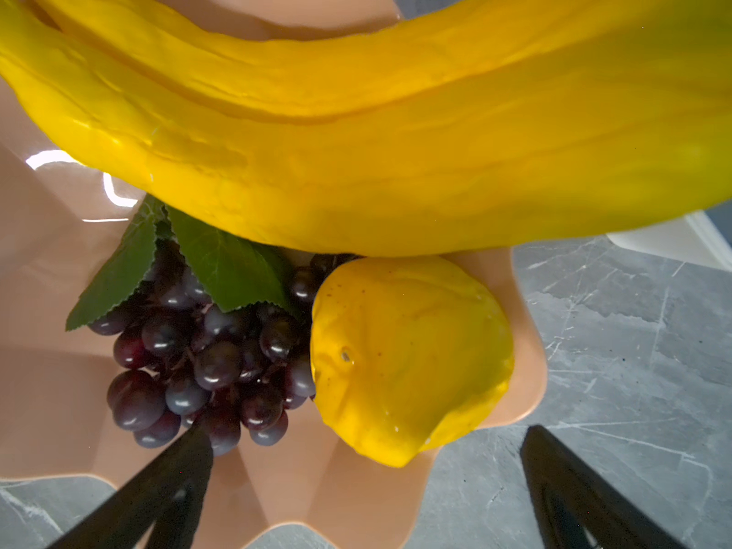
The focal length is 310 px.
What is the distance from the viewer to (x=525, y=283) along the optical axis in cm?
18.6

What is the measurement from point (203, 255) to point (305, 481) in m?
0.122

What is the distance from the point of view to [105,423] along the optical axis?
15.7cm

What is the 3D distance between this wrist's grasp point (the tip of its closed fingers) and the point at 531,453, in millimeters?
47

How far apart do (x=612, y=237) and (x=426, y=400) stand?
0.523 feet

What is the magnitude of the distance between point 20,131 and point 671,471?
40.9cm

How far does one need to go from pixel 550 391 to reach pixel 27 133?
11.67 inches

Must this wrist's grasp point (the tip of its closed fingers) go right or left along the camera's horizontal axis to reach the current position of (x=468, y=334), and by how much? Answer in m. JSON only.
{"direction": "right", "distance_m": 0.030}

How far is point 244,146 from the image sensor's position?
0.305ft

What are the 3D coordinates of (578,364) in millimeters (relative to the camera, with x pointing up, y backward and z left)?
(-54, -198, -138)

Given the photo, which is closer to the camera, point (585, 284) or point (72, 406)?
point (72, 406)

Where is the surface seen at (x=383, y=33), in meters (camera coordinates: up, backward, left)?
(0.067, -0.090, -0.005)

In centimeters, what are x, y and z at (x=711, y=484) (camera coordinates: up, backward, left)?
(-14.0, -21.9, -24.8)

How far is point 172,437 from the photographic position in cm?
14.2

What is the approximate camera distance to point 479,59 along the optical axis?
0.249 feet

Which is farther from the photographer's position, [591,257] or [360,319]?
[591,257]

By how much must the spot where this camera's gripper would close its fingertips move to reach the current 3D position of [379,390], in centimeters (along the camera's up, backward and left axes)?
(1.6, 0.3, -0.2)

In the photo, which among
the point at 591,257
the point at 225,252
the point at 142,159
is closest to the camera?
the point at 142,159

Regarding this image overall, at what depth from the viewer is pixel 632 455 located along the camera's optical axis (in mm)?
214

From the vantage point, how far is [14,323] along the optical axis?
14.1 centimetres

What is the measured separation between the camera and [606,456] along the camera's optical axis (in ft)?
0.702

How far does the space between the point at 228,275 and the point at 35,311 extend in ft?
0.332

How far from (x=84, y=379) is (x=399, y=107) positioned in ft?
0.619

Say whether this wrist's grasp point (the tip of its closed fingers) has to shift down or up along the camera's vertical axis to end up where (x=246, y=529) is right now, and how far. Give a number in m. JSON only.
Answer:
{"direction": "down", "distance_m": 0.069}

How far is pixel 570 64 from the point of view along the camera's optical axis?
0.064 m

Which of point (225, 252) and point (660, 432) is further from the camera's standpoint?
point (660, 432)

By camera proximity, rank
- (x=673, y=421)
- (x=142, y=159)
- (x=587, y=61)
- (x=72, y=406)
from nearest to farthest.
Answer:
(x=587, y=61), (x=142, y=159), (x=72, y=406), (x=673, y=421)
